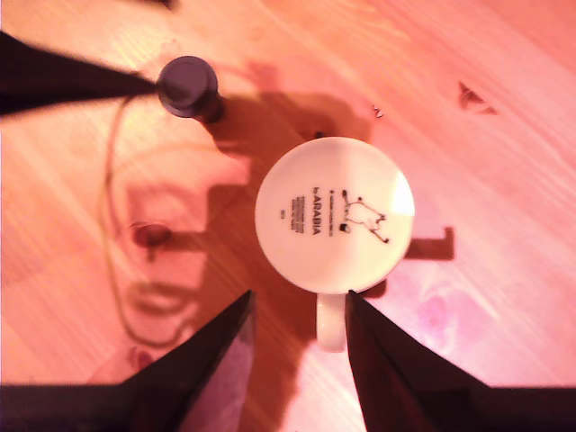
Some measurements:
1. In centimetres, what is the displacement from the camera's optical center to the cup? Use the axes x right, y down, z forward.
1.9, -0.3, 18.2
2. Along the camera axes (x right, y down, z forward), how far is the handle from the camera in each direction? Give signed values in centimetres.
1.7, 5.0, 18.5
